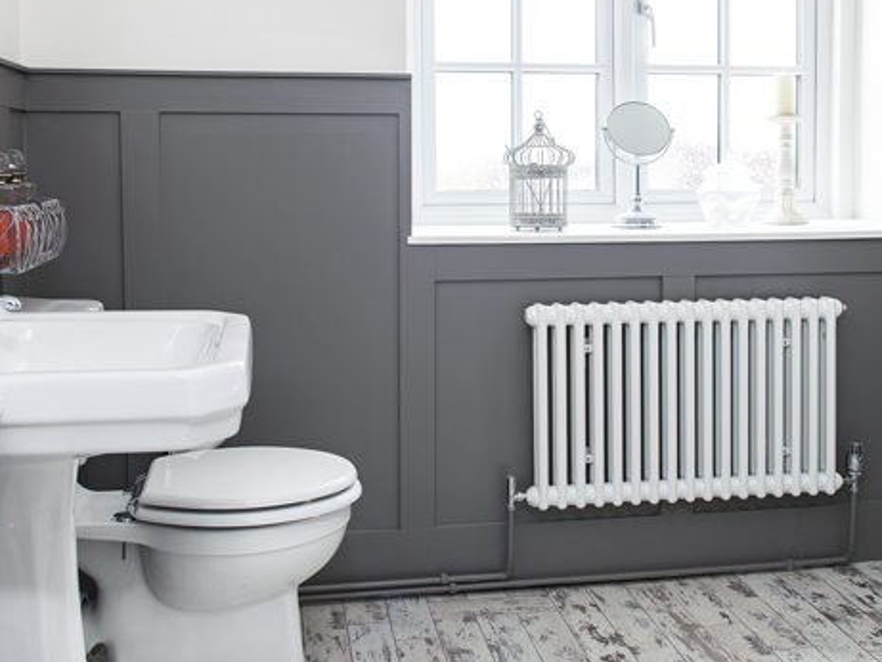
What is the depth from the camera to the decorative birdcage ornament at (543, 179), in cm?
227.5
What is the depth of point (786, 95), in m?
2.412
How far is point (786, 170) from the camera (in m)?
2.410
